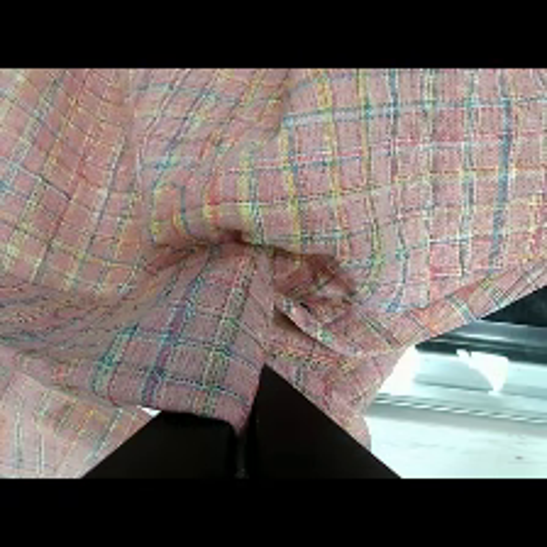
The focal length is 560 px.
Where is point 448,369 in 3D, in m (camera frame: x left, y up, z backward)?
(-0.125, -0.039, -0.332)

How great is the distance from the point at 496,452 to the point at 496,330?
0.083 m

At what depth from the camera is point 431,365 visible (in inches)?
13.07

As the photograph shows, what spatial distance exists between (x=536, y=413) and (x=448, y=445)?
0.176 ft

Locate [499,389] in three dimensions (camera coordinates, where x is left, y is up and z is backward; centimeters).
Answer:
(-15.5, -5.1, -33.1)

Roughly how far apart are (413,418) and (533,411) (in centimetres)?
6.8

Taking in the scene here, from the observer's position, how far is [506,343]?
0.319 metres

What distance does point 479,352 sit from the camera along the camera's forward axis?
12.76 inches

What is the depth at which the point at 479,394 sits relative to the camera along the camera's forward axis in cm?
33.4

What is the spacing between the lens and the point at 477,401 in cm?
33.6

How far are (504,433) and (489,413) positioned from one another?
16 mm

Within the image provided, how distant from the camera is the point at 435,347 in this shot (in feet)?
1.078

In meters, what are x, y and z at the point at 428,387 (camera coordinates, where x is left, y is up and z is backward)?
(-0.115, -0.050, -0.338)

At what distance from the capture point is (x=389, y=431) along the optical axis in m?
0.353

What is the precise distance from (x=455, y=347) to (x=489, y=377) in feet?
0.090

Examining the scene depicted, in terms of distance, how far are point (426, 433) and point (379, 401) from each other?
1.42 inches

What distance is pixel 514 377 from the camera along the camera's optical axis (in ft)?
1.071

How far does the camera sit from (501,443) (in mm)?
344
